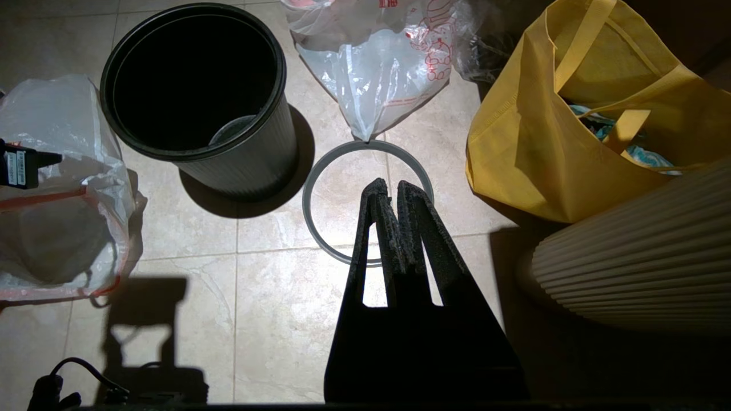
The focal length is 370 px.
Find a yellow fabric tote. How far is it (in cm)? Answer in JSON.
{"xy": [551, 172], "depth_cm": 53.2}
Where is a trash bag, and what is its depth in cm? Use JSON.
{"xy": [64, 218], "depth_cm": 67.8}
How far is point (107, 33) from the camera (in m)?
0.951
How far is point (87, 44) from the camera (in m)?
0.939
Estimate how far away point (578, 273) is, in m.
0.485
